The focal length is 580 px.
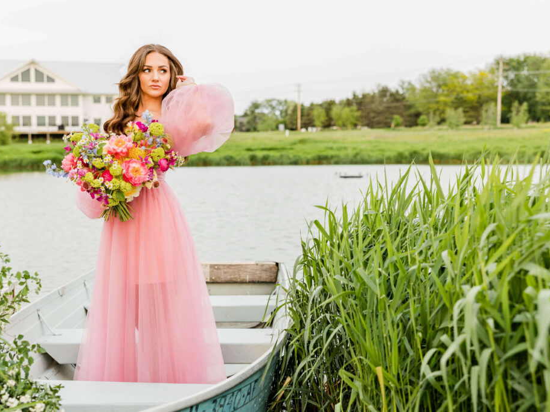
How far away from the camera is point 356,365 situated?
2476mm

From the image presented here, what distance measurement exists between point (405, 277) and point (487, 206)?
40 centimetres

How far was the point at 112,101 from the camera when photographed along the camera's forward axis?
2.97m

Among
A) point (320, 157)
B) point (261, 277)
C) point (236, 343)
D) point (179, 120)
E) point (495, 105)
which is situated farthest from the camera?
point (495, 105)

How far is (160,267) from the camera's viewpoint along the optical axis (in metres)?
2.75

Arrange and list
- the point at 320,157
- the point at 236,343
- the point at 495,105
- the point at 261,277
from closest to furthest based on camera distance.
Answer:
the point at 236,343
the point at 261,277
the point at 320,157
the point at 495,105

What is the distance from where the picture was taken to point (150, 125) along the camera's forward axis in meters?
2.63

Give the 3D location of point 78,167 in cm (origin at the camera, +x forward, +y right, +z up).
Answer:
(253, -87, 17)

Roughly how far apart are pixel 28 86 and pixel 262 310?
44.7 meters

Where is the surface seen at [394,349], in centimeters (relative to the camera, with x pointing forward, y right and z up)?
(189, 39, -47)

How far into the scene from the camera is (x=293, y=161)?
111ft

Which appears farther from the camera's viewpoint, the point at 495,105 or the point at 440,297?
the point at 495,105

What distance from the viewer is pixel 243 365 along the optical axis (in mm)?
3355

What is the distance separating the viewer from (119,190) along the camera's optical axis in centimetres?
255

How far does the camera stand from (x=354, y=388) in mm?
2191

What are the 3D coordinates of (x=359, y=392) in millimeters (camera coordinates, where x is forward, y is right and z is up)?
(2112, 309, -682)

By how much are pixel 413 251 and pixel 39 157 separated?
3120cm

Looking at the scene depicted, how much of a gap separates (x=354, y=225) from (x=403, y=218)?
38 cm

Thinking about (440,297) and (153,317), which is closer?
(440,297)

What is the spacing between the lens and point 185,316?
2801 millimetres

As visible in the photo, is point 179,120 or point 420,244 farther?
point 179,120

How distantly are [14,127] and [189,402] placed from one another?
4546 centimetres

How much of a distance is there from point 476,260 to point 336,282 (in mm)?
1015
